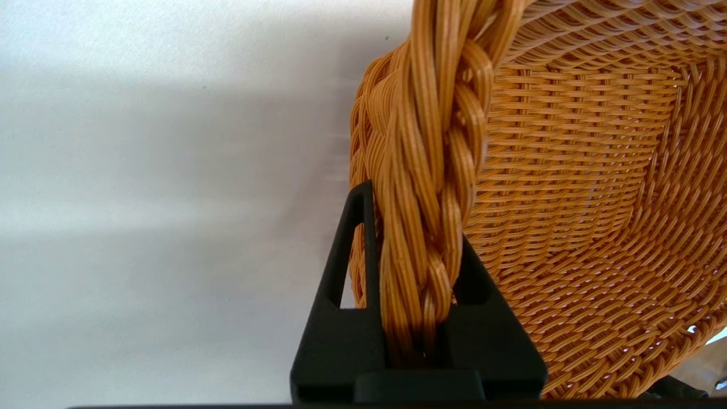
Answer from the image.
**Question:** Measure how much further back the surface at 220,101 is relative to the surface at 101,58.
**Answer:** 0.8 in farther.

**Question:** What is the depth value of the surface at 53,370?
**Answer:** Roughly 5.4 in from the viewpoint.

**Question:** Depth of the surface at 55,307 from the viewer?
**Answer:** Estimated at 5.2 in.

**Question:** The surface at 294,104 — depth?
**Answer:** The surface at 294,104 sits about 6.0 in away.

**Question:** Along the viewing direction, how far away is the surface at 24,104?
**Answer:** I'd estimate 4.4 in.

**Question:** Depth reading at the surface at 230,69?
**Answer:** It's roughly 5.4 in from the lens.

